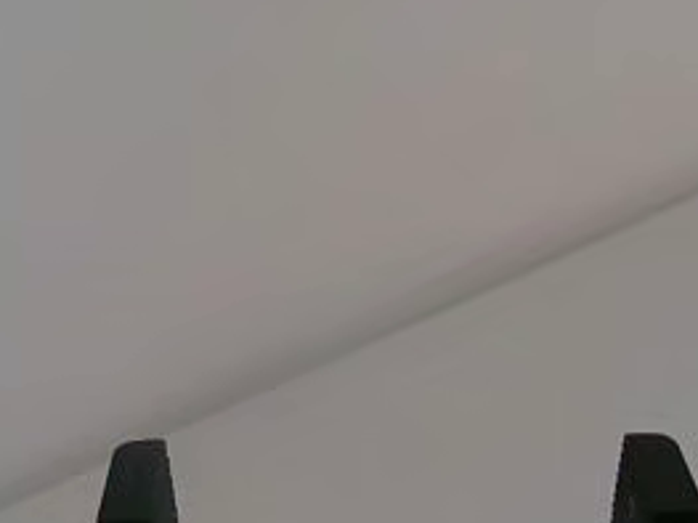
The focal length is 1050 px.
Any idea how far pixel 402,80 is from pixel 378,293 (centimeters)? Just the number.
8.3
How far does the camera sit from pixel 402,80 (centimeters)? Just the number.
39.8
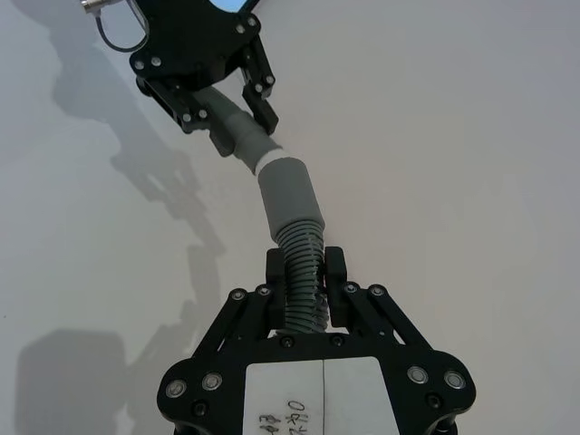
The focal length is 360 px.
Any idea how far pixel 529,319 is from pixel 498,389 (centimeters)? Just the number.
8.7
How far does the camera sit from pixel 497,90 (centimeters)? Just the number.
45.1
